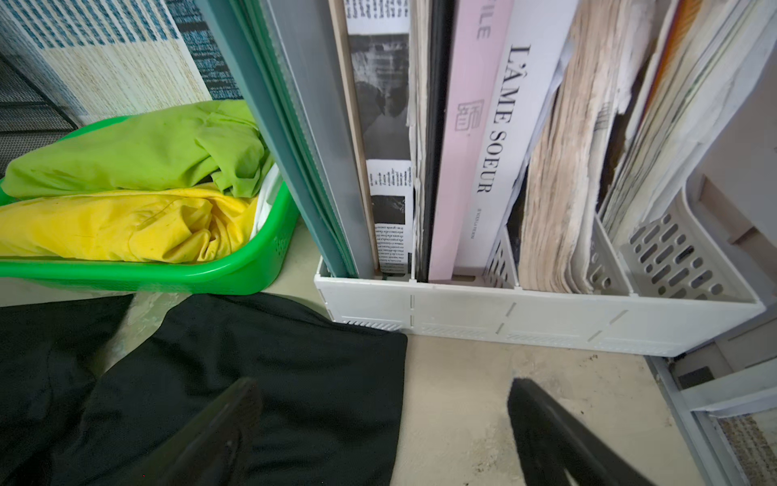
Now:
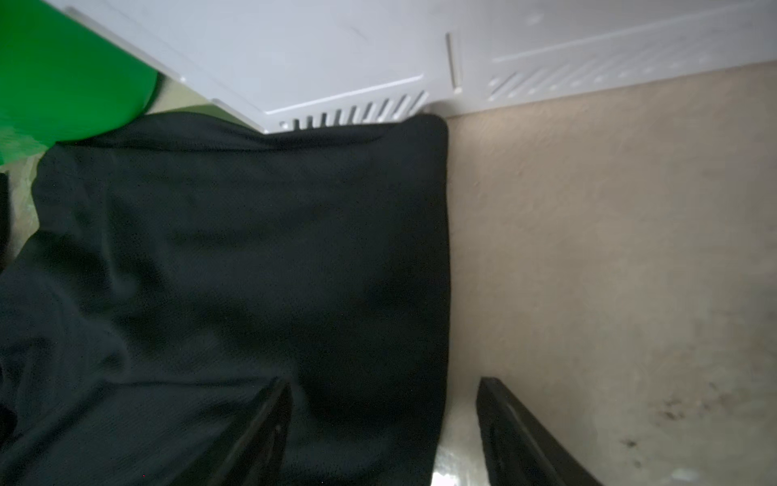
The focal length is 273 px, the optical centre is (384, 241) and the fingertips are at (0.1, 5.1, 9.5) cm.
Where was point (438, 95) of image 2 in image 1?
[405, 326]
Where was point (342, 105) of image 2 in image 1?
[369, 321]
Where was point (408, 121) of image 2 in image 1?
[393, 332]
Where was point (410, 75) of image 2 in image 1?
[397, 319]
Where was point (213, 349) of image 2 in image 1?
[277, 425]
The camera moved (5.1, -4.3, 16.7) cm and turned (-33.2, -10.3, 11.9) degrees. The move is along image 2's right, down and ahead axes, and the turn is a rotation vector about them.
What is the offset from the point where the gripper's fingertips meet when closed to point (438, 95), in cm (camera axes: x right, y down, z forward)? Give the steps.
Match in image 1: (405, 326)
Lens distortion: small, but non-square pixels can throw off triangulation
Estimated depth ≈ 9.5 cm
Right of the camera ≈ 1.9 cm
Down from the camera ≈ -4.7 cm
Offset = (right, down, depth) - fingertips = (1.9, -4.7, 9.5) - (0.1, 5.1, 9.5) = (1.8, -9.8, 0.0) cm
Between the fingers? no
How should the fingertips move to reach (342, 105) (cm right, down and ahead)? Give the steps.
Match in image 1: (369, 321)
Lens distortion: small
Corrected for the turn = (369, 321) rotated by (33.2, 10.3, -11.9) degrees = (419, 155)
Shift in x = 419 - 342 = 77 px
Pixels from centre = 419 - 384 = 35 px
Depth = (focal length × move right - pixels from centre × move ahead) / shift = (273 × 5.1 - 35 × 16.7) / 77 = (1392.3 - 584.5) / 77 = 807.8 / 77 = 10.5 cm
Right of the camera ≈ -1.6 cm
Down from the camera ≈ -4.9 cm
Offset = (right, down, depth) - fingertips = (-1.6, -4.9, 10.5) - (0.1, 5.1, 9.5) = (-1.7, -10.0, 1.0) cm
Between the fingers? no
